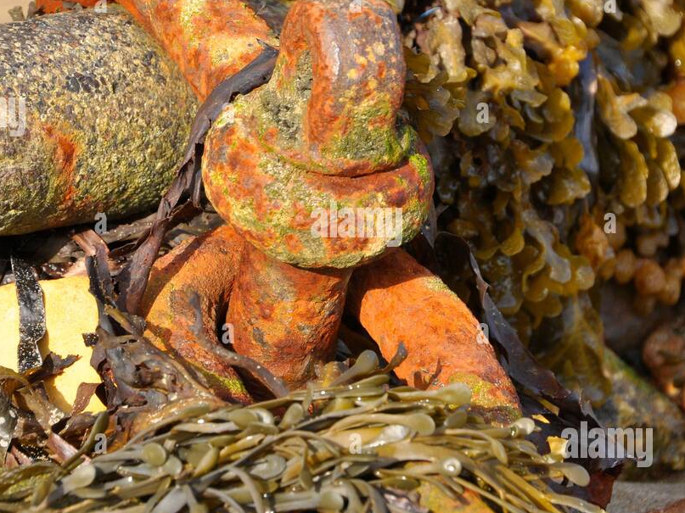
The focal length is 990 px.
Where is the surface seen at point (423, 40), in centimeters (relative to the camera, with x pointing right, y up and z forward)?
(26, 71, 324)

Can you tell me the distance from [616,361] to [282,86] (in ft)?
8.39

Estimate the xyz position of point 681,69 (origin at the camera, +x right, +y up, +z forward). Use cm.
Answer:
(135, 75, 394)

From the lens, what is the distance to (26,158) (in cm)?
241

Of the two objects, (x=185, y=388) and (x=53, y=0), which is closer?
(x=185, y=388)

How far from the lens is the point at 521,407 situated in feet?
7.70

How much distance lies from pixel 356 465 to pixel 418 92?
909mm

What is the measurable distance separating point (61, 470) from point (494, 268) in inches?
76.1

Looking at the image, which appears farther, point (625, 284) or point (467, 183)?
point (625, 284)

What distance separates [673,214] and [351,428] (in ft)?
9.06

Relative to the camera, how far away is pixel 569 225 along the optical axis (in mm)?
3700

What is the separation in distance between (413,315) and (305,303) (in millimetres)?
249

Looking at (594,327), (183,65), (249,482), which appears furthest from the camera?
(594,327)

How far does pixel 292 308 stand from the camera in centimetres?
217

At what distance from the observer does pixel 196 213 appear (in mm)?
2444

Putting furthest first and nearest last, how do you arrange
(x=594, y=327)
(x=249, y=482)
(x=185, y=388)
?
(x=594, y=327) > (x=185, y=388) > (x=249, y=482)

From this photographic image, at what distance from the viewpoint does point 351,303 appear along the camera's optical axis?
2.35m

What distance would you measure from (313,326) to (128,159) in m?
0.77

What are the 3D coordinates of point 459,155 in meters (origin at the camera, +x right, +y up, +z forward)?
(0.39, 0.34, 3.29)

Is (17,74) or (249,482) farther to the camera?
(17,74)

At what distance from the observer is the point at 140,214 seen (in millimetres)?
2775

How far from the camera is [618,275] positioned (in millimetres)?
4089

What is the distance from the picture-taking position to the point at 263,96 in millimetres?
1954
